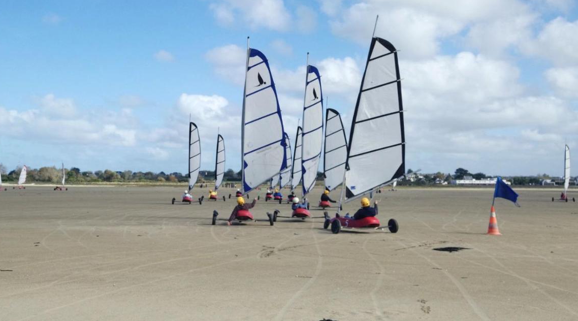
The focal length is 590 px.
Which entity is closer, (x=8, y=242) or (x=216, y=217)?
(x=8, y=242)

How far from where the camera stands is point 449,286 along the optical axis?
839cm

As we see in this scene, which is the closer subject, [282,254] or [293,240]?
[282,254]

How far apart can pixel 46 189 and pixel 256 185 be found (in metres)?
61.5

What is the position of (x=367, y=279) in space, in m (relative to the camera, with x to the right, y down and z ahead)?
(1.21, 1.82, 9.03)

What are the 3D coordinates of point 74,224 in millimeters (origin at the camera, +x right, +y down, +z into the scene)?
(-6877, 2042, 18881)

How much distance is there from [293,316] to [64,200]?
117 feet

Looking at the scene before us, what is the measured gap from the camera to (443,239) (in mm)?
14685

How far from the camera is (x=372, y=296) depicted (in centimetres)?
771

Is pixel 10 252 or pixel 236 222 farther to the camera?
pixel 236 222

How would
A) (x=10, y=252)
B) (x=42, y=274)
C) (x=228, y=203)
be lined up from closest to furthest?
(x=42, y=274) → (x=10, y=252) → (x=228, y=203)

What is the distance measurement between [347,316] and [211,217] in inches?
650

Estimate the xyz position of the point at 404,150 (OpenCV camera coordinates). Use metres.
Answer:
(3.48, -0.30, 17.64)

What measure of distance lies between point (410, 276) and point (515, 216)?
16759 mm

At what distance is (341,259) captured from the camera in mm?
11193

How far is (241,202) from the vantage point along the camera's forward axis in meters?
18.5

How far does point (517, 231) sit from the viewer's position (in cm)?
1698

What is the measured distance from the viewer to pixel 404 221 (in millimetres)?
21224

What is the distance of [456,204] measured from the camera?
3591 centimetres

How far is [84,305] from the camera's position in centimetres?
715

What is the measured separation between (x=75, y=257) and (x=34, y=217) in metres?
12.2

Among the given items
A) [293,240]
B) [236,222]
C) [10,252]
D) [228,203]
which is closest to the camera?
[10,252]

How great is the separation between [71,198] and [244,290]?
37.7m
